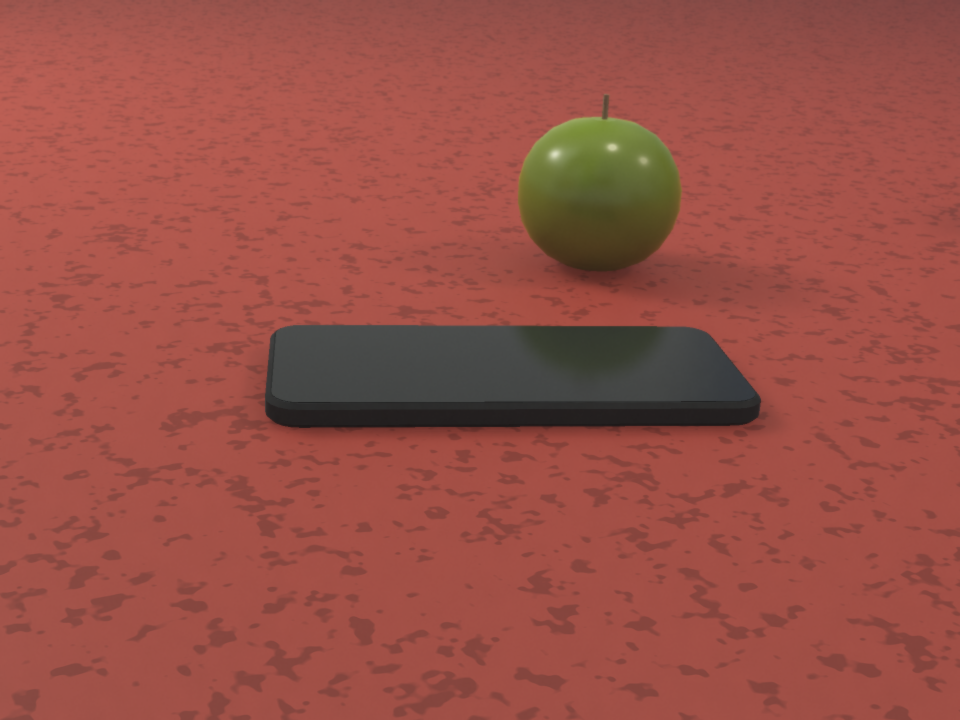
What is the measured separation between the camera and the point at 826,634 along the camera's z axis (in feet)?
1.043

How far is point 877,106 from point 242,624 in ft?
2.764

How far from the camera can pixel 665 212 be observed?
1.852 feet

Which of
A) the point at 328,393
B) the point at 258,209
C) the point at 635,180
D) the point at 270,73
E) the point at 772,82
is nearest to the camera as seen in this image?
the point at 328,393

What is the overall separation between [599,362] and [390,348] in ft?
0.231

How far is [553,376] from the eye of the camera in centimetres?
44.5

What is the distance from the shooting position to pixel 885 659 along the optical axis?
309 mm

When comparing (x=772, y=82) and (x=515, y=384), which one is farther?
(x=772, y=82)

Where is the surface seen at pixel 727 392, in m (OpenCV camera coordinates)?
(0.079, 0.010, 0.438)

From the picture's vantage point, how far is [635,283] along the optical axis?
1.886 ft

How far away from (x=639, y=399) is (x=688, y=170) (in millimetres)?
387

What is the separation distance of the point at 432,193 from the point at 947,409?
1.077 feet

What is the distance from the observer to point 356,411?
1.365 ft

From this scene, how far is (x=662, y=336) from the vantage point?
1.597 ft

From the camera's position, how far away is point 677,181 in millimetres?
572

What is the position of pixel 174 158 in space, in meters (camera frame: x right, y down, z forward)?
(-0.170, -0.112, 0.761)

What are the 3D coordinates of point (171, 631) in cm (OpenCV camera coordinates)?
(-6.9, 6.1, 30.7)

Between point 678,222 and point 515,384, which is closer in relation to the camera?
point 515,384

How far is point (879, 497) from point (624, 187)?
0.667 ft

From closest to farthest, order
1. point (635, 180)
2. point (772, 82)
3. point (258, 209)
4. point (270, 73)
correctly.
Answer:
point (635, 180) → point (258, 209) → point (270, 73) → point (772, 82)

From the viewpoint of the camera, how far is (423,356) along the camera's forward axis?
1.500ft

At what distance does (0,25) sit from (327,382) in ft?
3.142

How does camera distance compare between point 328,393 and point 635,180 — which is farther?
point 635,180
